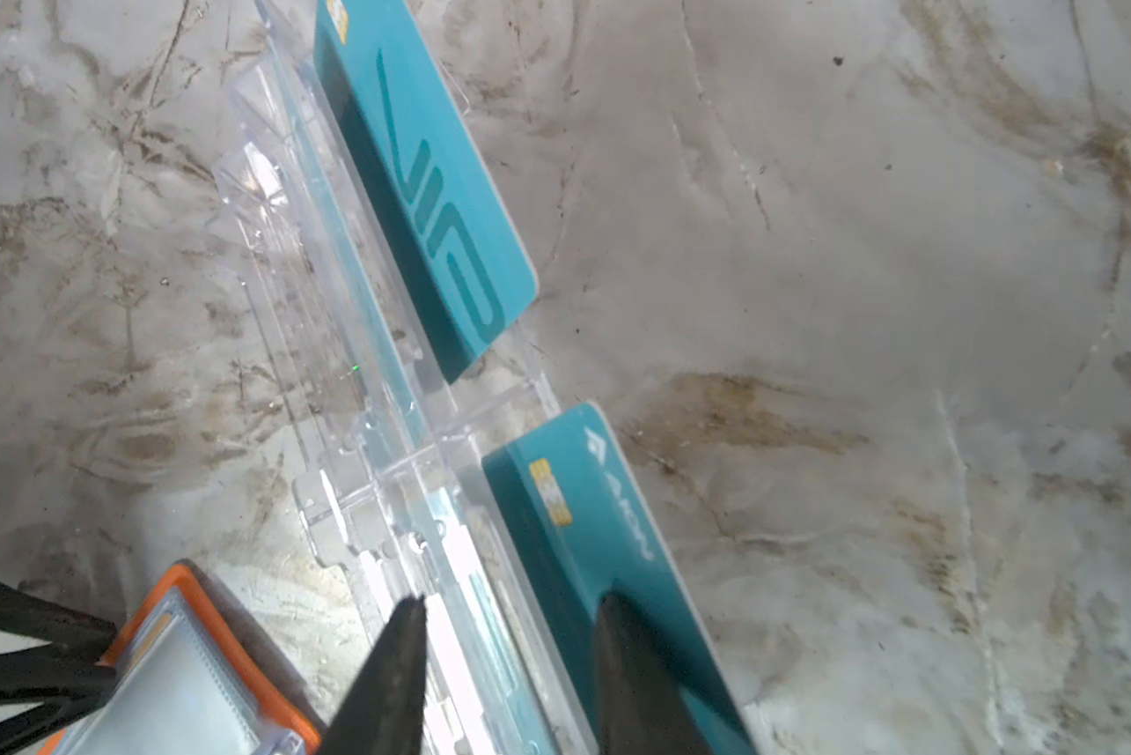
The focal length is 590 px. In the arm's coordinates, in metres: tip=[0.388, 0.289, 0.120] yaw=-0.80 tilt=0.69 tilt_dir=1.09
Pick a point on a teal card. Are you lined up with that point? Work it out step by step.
Teal card: pixel (450, 235)
Going straight down, the gripper lands at: (586, 518)
Error right in the picture ≈ -0.011 m
Error up in the picture ≈ 0.062 m
Picture right, in the arm's axes = (cos(yaw), sin(yaw)) = (cos(-0.80), sin(-0.80)) = (0.697, -0.717)
Picture up, in the arm's axes = (-sin(yaw), cos(yaw)) = (0.717, 0.697)
Move = error right · picture right + error up · picture up = -0.011 · (0.697, -0.717) + 0.062 · (0.717, 0.697) = (0.037, 0.051) m
New position = tip + move = (0.388, 0.289) + (0.037, 0.051) = (0.425, 0.340) m
Distance to move = √(0.037² + 0.051²) = 0.063 m
Lined up (within 0.02 m)? 0.063 ≥ 0.02, so no
